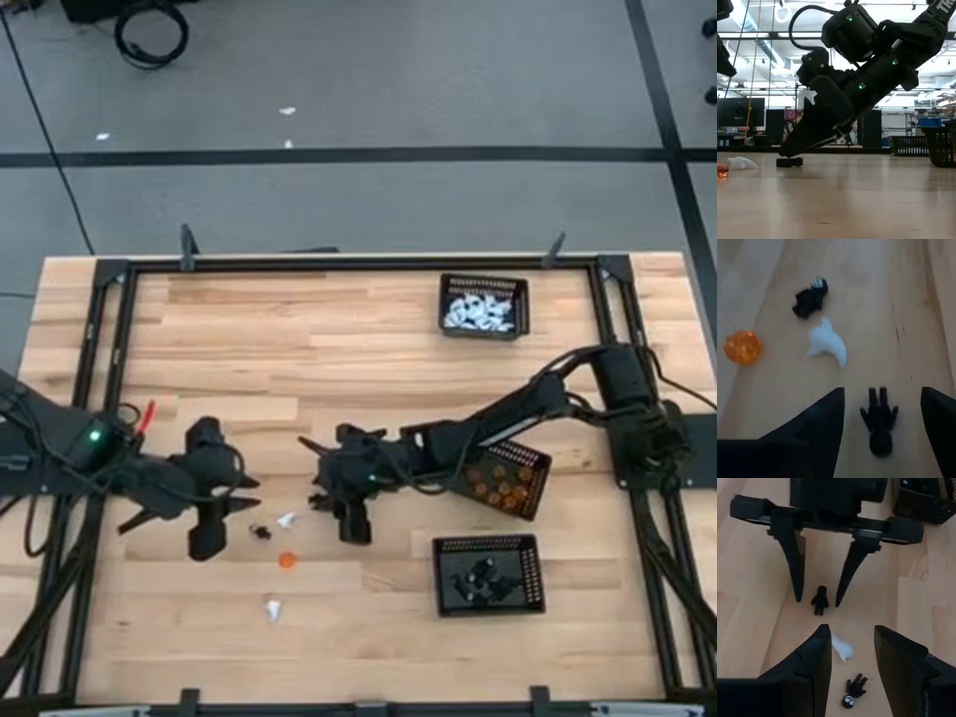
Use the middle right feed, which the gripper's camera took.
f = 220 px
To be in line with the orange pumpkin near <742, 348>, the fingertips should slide 9.2 centimeters to the left.
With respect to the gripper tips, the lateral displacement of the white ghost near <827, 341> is 3.3 centimeters to the left.
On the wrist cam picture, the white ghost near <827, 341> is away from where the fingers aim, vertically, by 1.6 centimeters up.
